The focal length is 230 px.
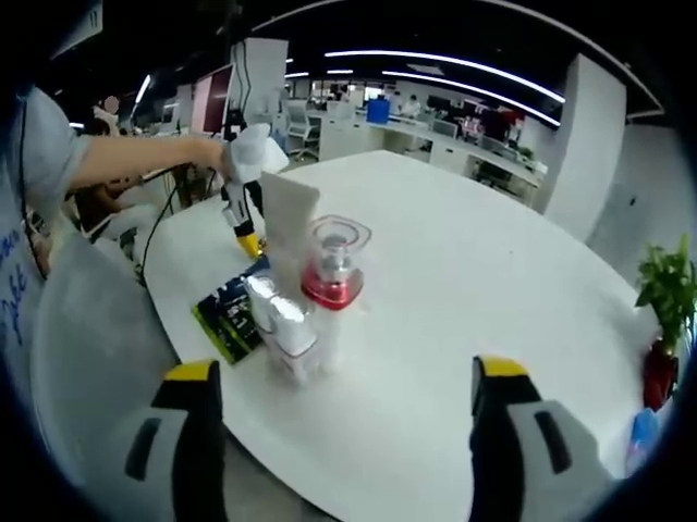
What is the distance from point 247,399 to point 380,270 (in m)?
0.268

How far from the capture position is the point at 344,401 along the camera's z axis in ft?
0.654

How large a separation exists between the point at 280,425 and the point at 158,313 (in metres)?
0.236

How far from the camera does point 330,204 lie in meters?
0.528

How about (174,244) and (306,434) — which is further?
(174,244)

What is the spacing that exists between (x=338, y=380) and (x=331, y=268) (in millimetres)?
144

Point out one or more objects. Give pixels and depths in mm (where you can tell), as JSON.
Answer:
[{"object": "potted plant", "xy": [665, 310]}, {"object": "dark packet", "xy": [227, 317], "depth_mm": 260}, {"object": "tall white bottle", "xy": [289, 218], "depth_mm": 155}, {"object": "red collar", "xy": [332, 277], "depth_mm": 145}, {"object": "white tube", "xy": [278, 317], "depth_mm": 141}]

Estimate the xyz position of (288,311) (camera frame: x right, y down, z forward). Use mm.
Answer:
(-38, 33, 142)

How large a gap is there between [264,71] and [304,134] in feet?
6.254

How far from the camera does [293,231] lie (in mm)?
157

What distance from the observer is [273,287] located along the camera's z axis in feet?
0.514

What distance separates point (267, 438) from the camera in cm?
15.7

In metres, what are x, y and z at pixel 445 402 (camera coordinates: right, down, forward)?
(0.109, 0.158, 0.198)

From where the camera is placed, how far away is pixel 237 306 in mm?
275

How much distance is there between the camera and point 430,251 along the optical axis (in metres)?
0.416

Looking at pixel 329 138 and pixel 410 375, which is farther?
pixel 329 138

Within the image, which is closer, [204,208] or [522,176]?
[204,208]

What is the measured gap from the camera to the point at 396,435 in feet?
0.562
